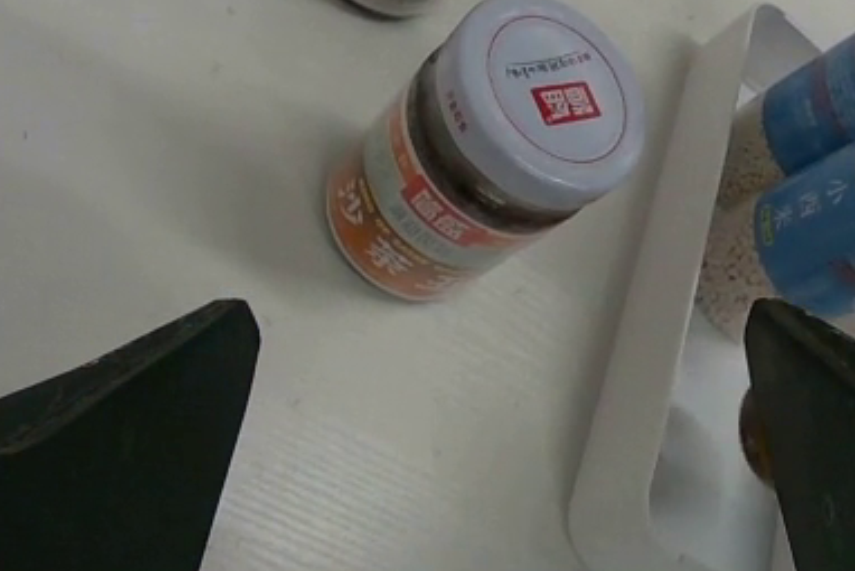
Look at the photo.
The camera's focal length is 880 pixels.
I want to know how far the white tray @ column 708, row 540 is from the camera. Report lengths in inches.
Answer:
12.7 in
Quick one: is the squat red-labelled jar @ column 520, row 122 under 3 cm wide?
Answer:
no
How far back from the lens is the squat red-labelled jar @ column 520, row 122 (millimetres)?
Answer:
222 mm
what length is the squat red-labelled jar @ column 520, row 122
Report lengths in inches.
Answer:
4.1 in
